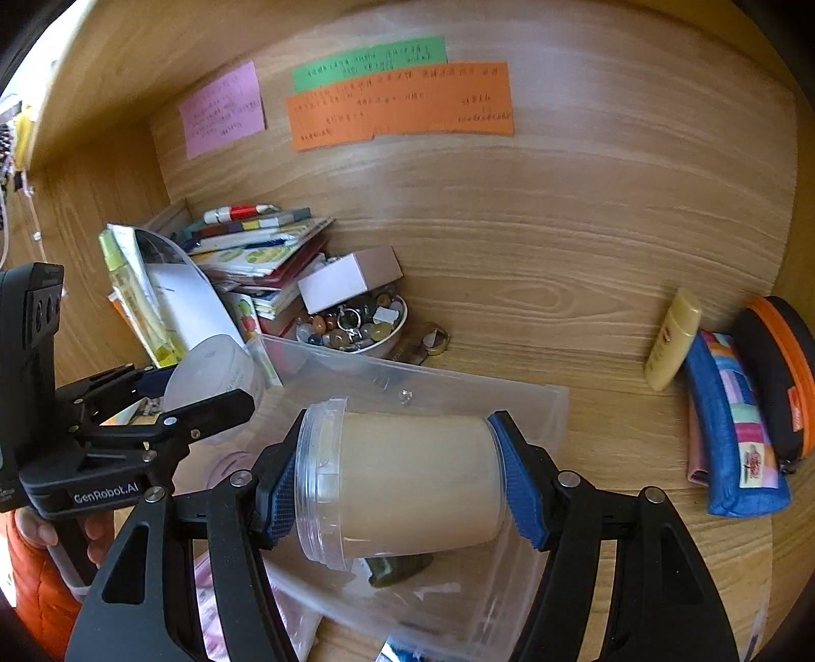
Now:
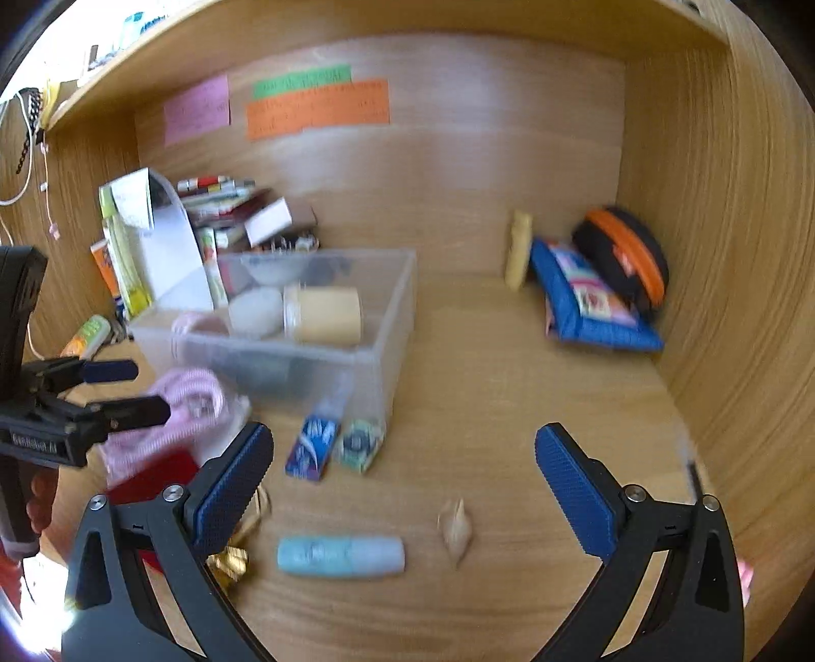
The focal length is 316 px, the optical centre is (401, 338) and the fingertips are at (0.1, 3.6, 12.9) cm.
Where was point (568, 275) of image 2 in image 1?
[735, 415]
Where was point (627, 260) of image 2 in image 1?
[798, 409]
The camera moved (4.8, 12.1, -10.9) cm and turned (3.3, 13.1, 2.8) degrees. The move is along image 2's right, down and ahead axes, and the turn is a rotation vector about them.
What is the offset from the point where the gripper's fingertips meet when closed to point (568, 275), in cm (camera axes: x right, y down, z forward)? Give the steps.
Same point in image 1: (735, 415)
Lens distortion: too large to triangulate
Estimated depth ≈ 28.9 cm
Right of the camera ≈ 17.2 cm
Down from the camera ≈ -6.5 cm
Offset = (right, down, depth) - fingertips = (17.2, -6.5, 28.9) - (0.1, 3.6, 12.9) = (17.1, -10.1, 16.0) cm
Between the fingers? no
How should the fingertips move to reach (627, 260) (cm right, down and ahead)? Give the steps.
Same point in image 1: (798, 409)
Lens distortion: too large to triangulate
Estimated depth ≈ 24.2 cm
Right of the camera ≈ 21.9 cm
Down from the camera ≈ -7.5 cm
Offset = (right, down, depth) - fingertips = (21.9, -7.5, 24.2) - (0.1, 3.6, 12.9) = (21.8, -11.1, 11.3) cm
Between the fingers? no
